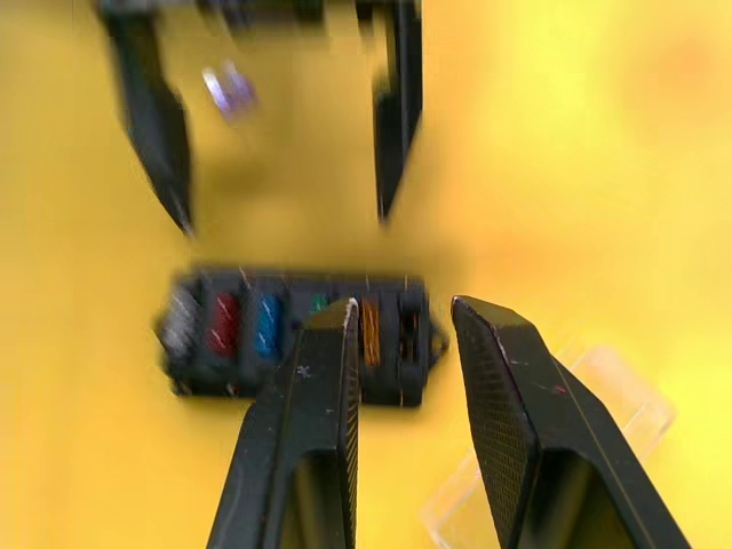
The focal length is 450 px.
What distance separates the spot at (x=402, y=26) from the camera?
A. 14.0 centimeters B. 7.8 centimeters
A. 14.0 centimeters
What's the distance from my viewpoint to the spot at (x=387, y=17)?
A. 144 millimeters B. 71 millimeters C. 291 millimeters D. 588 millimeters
A. 144 millimeters
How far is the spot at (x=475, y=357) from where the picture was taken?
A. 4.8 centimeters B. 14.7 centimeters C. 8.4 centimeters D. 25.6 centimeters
C. 8.4 centimeters
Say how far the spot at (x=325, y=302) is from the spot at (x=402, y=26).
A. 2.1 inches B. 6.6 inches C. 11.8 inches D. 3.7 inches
D. 3.7 inches
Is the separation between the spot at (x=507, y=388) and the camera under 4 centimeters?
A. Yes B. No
B. No
